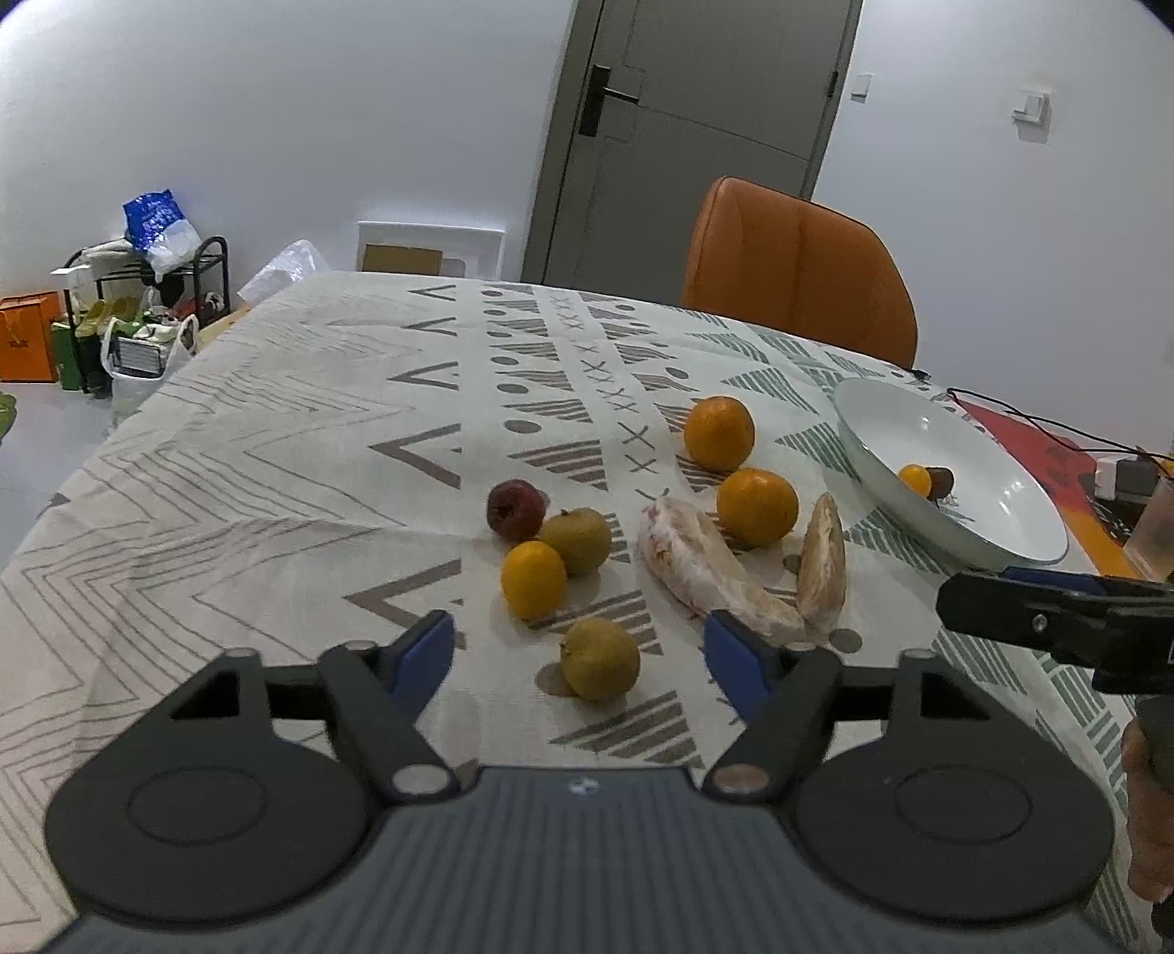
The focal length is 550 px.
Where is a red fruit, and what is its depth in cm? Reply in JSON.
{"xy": [516, 508], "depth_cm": 21.3}
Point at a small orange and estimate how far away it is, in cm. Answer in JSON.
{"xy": [534, 580], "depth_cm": 18.6}
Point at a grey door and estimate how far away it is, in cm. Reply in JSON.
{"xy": [698, 111], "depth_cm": 133.4}
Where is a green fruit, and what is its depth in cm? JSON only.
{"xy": [580, 540], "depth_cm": 20.4}
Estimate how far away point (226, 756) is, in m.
0.05
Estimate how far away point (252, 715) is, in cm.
6.8
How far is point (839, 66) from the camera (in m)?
1.22
